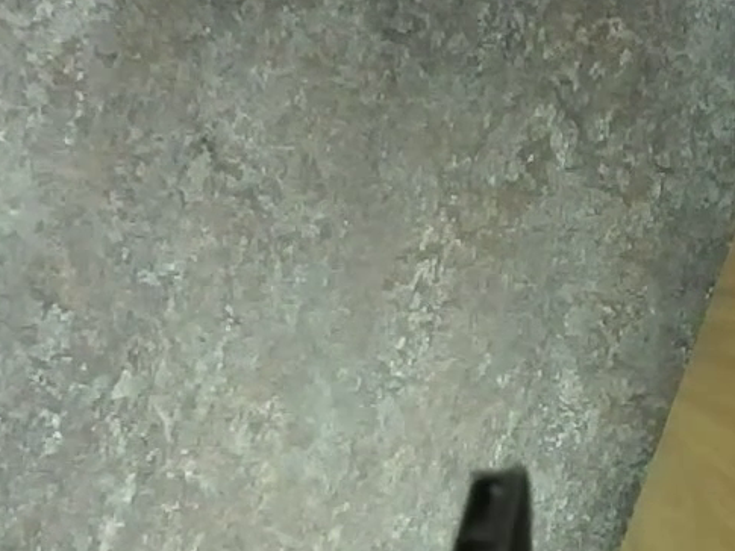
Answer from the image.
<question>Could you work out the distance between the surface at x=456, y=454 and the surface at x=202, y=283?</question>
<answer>roughly 239 mm</answer>
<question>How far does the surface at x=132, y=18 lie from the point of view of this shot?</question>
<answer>roughly 930 mm</answer>
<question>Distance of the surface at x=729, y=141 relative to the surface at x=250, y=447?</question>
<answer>roughly 451 mm</answer>
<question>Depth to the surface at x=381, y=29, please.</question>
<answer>roughly 903 mm</answer>
